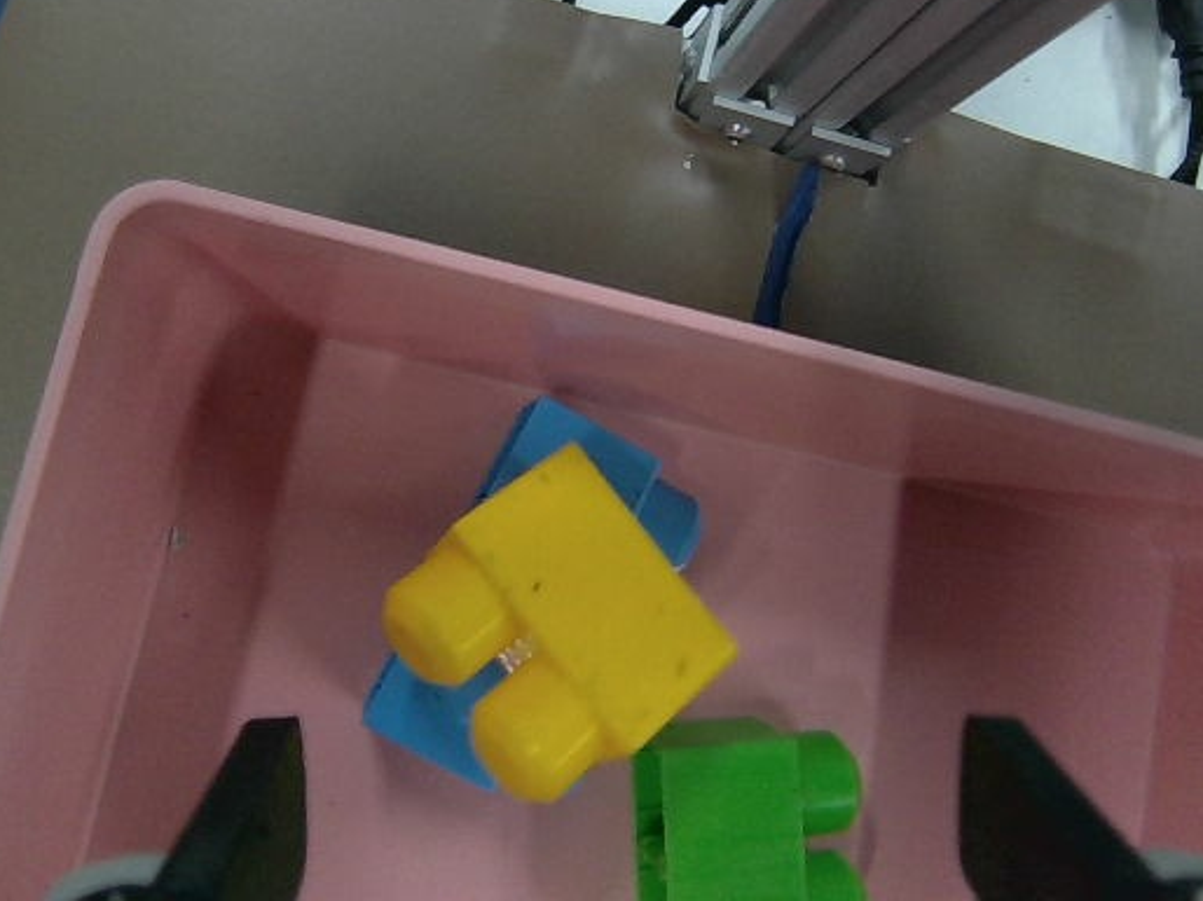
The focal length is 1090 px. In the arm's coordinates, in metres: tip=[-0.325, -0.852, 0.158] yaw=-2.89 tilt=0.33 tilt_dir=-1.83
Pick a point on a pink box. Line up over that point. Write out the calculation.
Pink box: at (286, 391)
Going straight down, the gripper lands at: (547, 661)
Gap right in the image: about -0.066 m
Gap up in the image: about 0.072 m
Image right, in the arm's axes = (cos(yaw), sin(yaw)) = (cos(-2.89), sin(-2.89)) = (-0.969, -0.249)
Image up, in the arm's axes = (-sin(yaw), cos(yaw)) = (0.249, -0.969)
Move = gap right * image right + gap up * image up = -0.066 * (-0.969, -0.249) + 0.072 * (0.249, -0.969) = (0.082, -0.053) m
New position = tip + move = (-0.325, -0.852) + (0.082, -0.053) = (-0.243, -0.905) m
Distance to move = sqrt(0.082^2 + (-0.053)^2) = 0.098 m
Lined up to begin with (within 0.02 m)? 0.098 >= 0.02, so no
